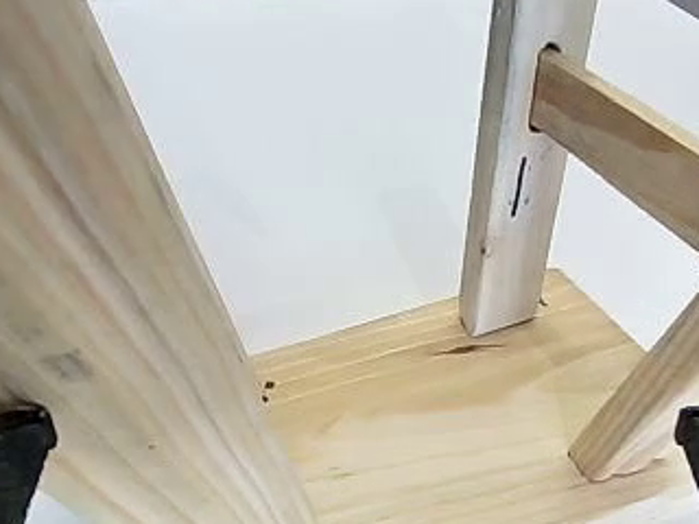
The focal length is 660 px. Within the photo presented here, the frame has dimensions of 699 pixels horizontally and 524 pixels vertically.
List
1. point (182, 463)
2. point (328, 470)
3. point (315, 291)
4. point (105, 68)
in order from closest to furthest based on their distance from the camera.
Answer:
1. point (105, 68)
2. point (182, 463)
3. point (328, 470)
4. point (315, 291)

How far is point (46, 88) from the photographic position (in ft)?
0.26

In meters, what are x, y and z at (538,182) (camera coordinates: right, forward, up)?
(0.072, 0.263, 0.029)

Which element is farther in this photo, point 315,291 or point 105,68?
point 315,291

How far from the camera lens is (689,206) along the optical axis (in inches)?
7.67

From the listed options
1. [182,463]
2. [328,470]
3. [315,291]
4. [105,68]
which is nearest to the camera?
[105,68]

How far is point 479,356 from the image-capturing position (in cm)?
29.3

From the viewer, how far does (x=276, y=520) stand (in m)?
0.15

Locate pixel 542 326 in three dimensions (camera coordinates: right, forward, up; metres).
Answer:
(0.089, 0.307, -0.030)

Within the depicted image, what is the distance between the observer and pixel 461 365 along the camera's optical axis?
0.29 meters

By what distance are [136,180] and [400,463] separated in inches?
7.47

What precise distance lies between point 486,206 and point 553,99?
4.7 cm

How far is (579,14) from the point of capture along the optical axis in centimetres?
23.0

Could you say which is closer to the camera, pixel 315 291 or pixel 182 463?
pixel 182 463

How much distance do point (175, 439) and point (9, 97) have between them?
0.06 meters

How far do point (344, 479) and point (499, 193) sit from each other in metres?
0.12

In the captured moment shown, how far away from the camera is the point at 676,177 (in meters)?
0.20

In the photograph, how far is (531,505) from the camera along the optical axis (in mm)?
230

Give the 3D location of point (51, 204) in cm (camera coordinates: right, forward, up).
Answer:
(-3.4, 7.9, 0.6)

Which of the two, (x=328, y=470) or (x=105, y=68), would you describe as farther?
(x=328, y=470)

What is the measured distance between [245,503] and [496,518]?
0.12 meters

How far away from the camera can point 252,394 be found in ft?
0.40
